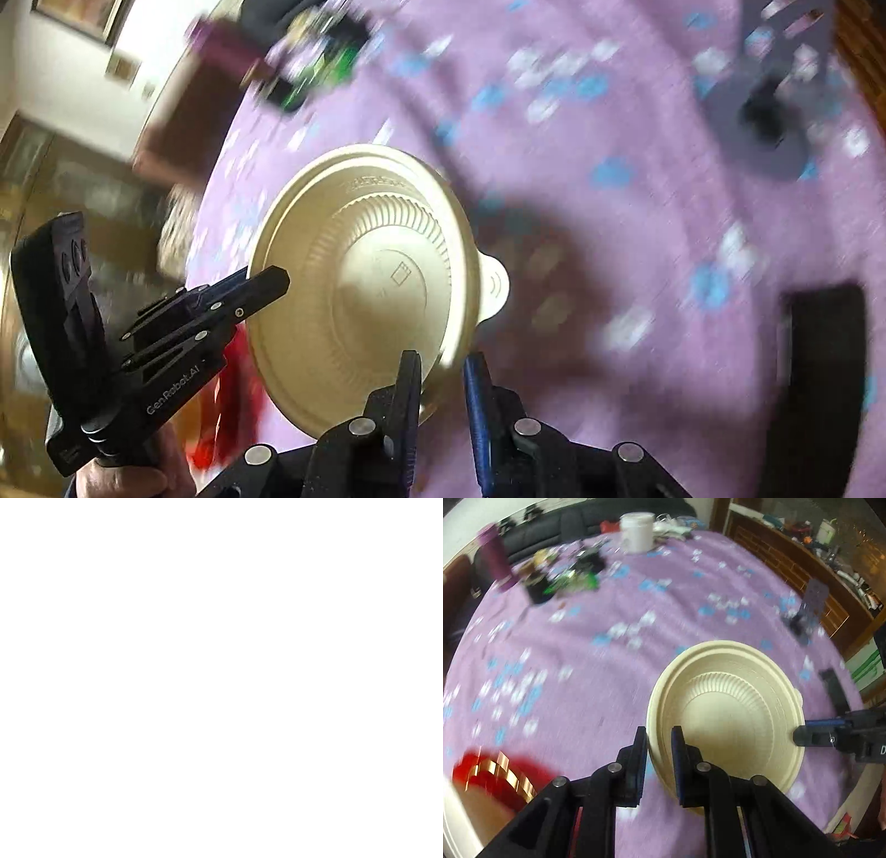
1. Does the cream bowl at (x=729, y=715) appear closer to the camera than the purple flowered tablecloth at (x=589, y=668) in this picture? Reply YES or NO.
YES
2. Estimate the depth separation of the white tub at (x=637, y=532) relative to the surface at (x=667, y=658). In cm, please.
Roughly 9.5 cm.
3. Need depth of the surface at (x=678, y=749) from the camera. In cm, please.
It's roughly 8.8 cm from the lens.
4. What is the Euclidean distance between the surface at (x=688, y=599) and the purple flowered tablecloth at (x=589, y=668), in cm?
Best guess: 20.1 cm.
5. Is the surface at (x=559, y=806) nearer to the camera than the surface at (x=806, y=663), or the other way round?
The nearer one is the surface at (x=559, y=806).
